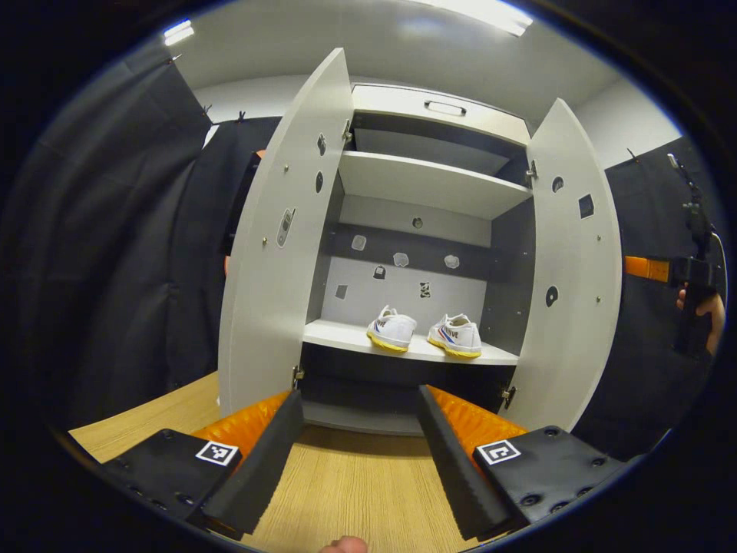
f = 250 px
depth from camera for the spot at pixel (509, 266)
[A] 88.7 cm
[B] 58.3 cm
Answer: B
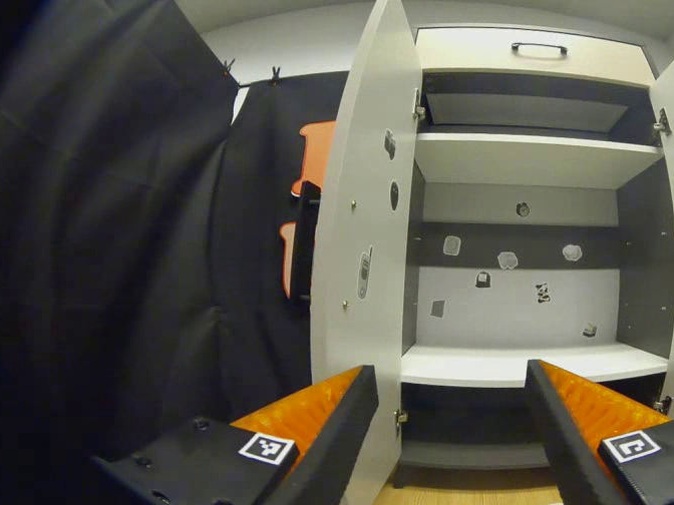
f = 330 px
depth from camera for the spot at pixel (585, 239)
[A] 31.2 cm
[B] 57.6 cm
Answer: B
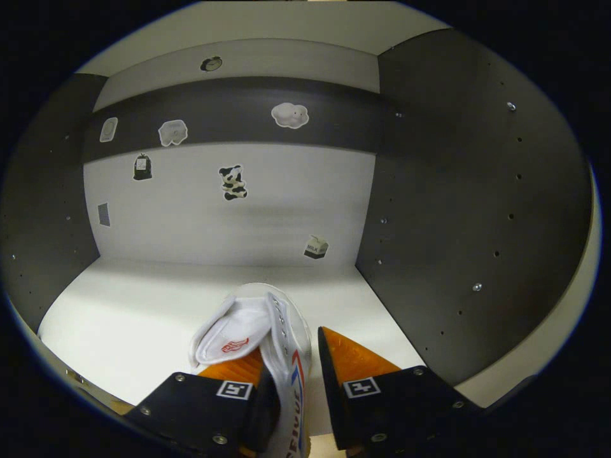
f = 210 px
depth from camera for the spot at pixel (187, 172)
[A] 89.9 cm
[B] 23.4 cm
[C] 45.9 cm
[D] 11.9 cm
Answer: B
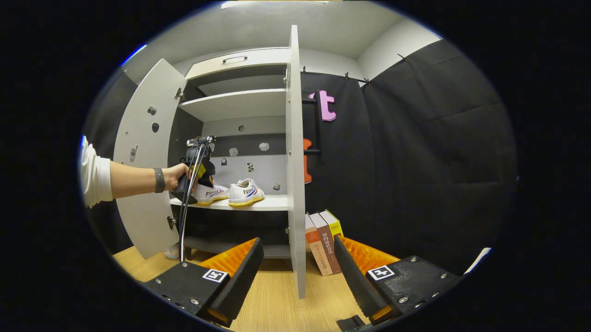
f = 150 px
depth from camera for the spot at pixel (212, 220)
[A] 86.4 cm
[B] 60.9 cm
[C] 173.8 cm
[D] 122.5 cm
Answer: B
